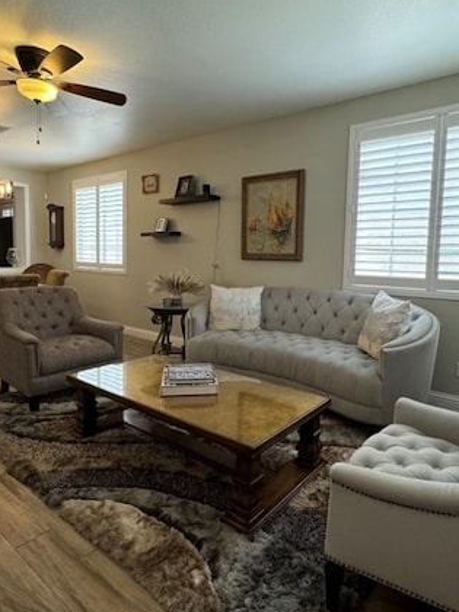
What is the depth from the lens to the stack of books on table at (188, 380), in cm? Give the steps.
Opposite edges: (161, 380), (217, 379)
True size parallel to the image plane ≈ 31.7 cm
Size in pixels = √((217 − 161)² + (380 − 379)²) = 56 px
Focal length ≈ 390 px
Depth = focal length × true size ÷ size in pixels = 390 × 31.7 ÷ 56 = 220.8 cm
